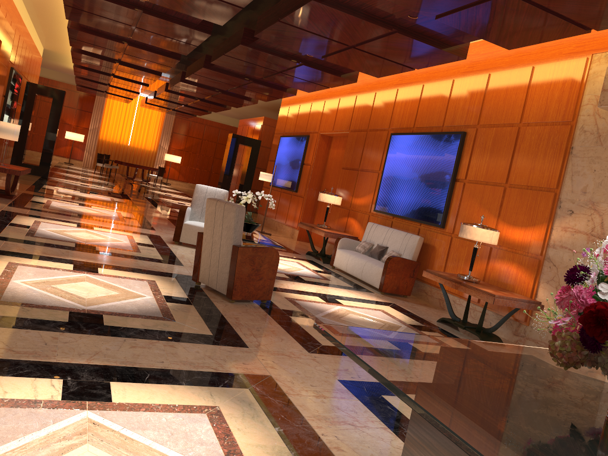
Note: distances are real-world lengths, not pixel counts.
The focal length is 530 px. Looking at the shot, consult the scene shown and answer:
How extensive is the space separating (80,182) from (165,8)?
381 inches

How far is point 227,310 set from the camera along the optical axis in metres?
4.89

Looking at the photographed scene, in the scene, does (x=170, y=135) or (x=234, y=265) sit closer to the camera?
(x=234, y=265)

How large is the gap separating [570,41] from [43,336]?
6.37m

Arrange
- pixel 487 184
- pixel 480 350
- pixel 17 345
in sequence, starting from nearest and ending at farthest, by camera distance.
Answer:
pixel 480 350 < pixel 17 345 < pixel 487 184

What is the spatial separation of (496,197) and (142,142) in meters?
22.7

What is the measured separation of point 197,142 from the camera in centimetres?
2781

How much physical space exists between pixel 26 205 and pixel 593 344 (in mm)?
9009

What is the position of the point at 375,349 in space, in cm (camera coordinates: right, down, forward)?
(26, 51, 189)

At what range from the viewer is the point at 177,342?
12.2 feet

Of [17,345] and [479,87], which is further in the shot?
[479,87]

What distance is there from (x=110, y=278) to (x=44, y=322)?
1.57m

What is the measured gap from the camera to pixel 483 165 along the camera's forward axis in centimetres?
728

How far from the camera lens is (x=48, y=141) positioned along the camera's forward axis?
1476 centimetres

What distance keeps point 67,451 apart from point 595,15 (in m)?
5.04

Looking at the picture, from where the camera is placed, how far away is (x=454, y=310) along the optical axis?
733cm

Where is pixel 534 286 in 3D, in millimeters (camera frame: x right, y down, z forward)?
(2691, 930, 6154)

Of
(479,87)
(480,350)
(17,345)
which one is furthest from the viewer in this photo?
(479,87)

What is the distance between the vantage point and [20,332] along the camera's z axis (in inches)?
129

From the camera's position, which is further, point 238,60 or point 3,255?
point 238,60

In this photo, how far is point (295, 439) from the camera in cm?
268

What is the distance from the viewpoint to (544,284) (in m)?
6.06

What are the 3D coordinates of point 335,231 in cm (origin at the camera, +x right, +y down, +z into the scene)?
(58, 46, 975)
